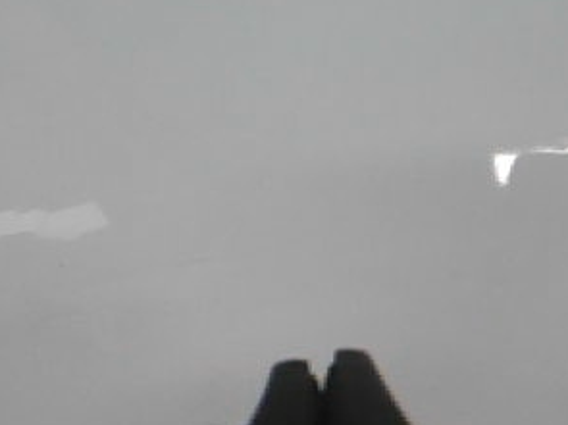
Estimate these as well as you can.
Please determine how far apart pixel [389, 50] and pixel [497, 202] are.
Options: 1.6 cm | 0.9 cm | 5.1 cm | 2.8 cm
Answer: 5.1 cm
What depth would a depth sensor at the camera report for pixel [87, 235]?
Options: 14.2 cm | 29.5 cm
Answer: 29.5 cm
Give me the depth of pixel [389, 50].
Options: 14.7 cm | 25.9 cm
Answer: 25.9 cm
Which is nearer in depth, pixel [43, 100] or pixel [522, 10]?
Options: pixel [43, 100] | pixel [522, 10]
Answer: pixel [522, 10]
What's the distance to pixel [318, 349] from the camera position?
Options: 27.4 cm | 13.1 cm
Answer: 27.4 cm
